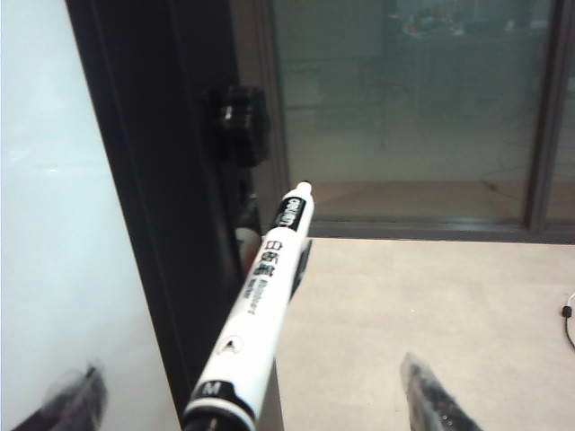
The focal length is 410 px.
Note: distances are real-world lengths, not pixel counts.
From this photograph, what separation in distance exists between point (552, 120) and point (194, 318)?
1966 millimetres

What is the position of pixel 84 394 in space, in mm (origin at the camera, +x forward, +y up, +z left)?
(86, -38, 43)

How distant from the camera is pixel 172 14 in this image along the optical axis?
98 mm

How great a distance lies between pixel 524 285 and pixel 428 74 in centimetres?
91.3

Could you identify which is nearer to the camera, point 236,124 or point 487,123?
point 236,124

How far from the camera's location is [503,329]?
1.384 m

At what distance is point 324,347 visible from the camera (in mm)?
1284

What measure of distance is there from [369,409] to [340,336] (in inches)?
10.97

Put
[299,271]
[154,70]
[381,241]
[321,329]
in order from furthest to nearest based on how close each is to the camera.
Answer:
[381,241] → [321,329] → [299,271] → [154,70]

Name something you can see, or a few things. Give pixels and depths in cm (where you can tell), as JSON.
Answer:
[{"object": "pen", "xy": [260, 319], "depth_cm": 11.4}, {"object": "glass wall", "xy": [404, 108]}]

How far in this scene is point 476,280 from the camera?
5.292 feet

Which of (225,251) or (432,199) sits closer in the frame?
(225,251)

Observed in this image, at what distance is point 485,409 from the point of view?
1.104 m

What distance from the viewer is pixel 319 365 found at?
1.219 metres

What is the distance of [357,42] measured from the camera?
5.231ft

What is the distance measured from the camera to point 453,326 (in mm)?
1373

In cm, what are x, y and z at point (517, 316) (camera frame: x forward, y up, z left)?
(144.0, -35.9, -79.0)

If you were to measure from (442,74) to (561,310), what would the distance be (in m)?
0.984
